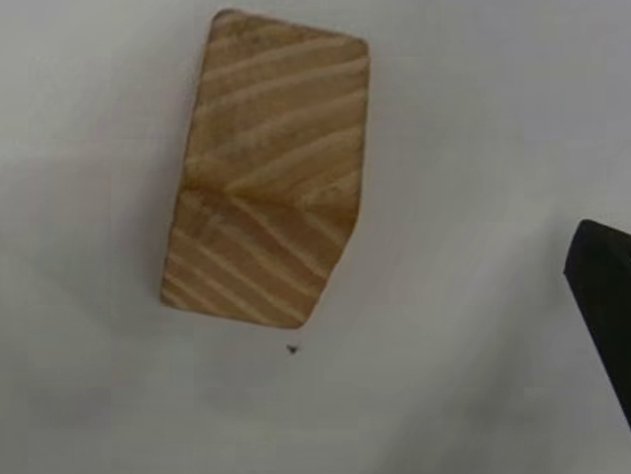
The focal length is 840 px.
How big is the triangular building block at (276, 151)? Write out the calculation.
Actual size ~ 4.8 cm
Edge pixels: (245, 322), (300, 25)
Size in the image = sqrt((300 - 245)**2 + (322 - 25)**2) = 302 px
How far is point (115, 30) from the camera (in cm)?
13.0
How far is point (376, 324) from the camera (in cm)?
14.1
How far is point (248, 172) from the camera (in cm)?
11.3
